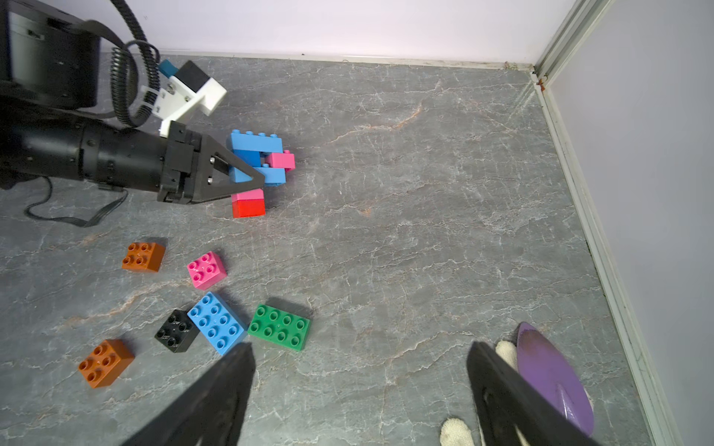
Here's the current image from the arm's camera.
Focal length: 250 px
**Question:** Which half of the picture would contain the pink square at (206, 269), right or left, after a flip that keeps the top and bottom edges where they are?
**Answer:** Right

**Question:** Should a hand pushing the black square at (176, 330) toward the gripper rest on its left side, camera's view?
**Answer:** Yes

